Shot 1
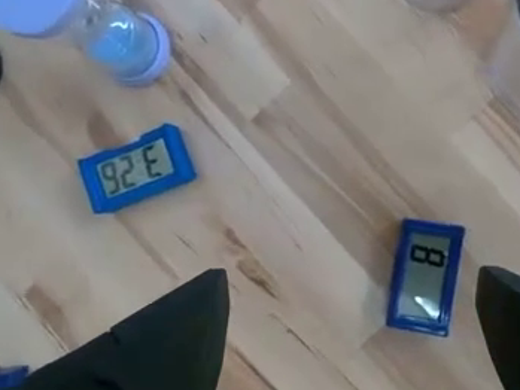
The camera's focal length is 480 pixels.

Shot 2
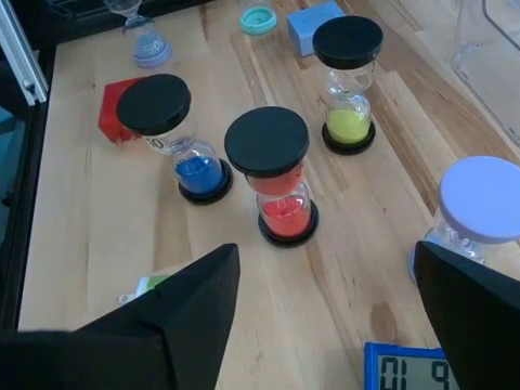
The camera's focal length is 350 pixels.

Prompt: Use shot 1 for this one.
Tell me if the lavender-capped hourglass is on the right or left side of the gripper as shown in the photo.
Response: left

